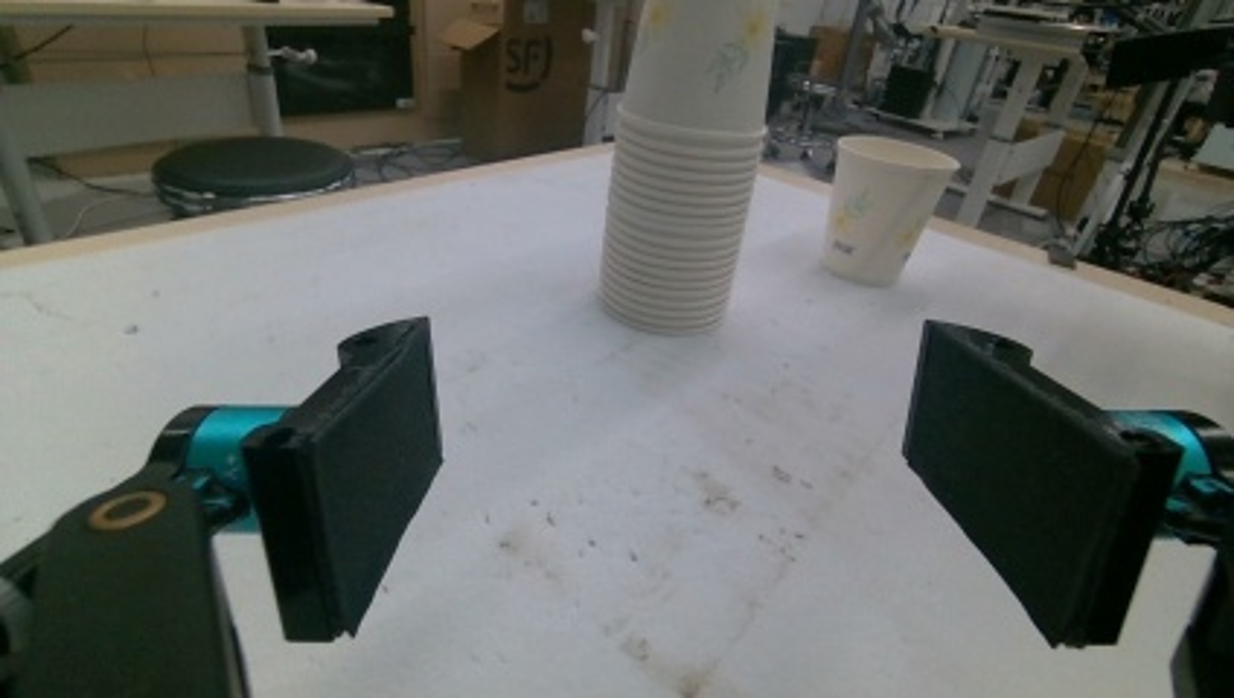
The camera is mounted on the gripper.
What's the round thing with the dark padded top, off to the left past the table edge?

It's a stool with a black seat.

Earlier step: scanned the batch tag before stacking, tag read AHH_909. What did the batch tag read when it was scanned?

AHH_909

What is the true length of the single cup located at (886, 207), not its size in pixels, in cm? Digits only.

10.0

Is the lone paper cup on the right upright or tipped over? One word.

Upright

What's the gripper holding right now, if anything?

Nothing, the jaws are empty

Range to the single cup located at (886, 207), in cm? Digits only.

38.1

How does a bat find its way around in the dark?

Most bats use echolocation, making calls and listening for the echoes.

